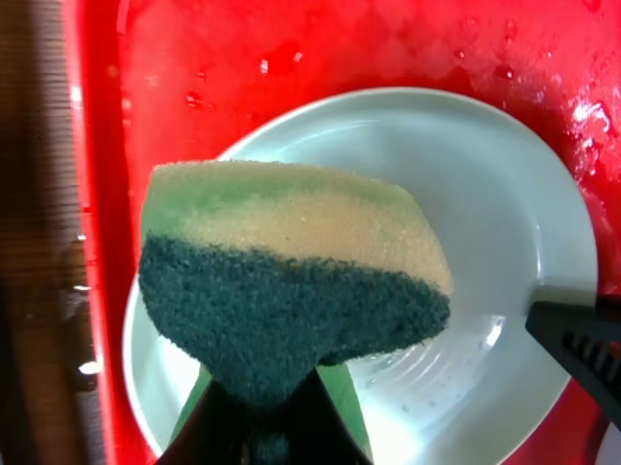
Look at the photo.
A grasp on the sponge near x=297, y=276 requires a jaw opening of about 2 in.
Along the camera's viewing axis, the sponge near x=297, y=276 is 3 in out.
